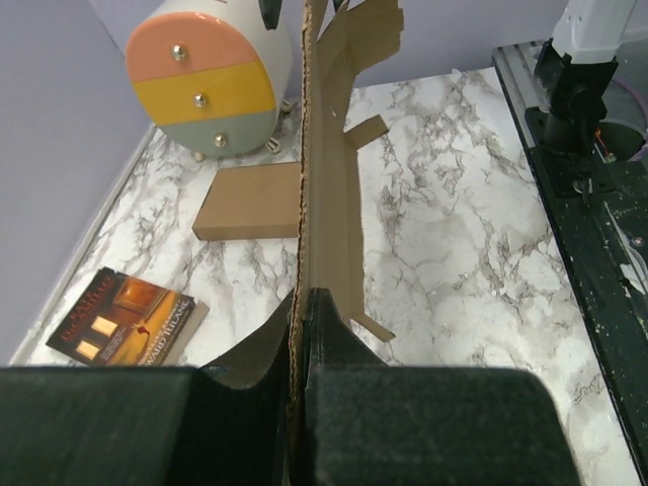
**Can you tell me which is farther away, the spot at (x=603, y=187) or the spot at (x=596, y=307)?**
the spot at (x=603, y=187)

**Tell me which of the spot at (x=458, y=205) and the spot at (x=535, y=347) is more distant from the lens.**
the spot at (x=458, y=205)

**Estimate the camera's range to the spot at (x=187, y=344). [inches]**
19.8 inches

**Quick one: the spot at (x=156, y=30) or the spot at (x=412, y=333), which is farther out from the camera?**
the spot at (x=156, y=30)

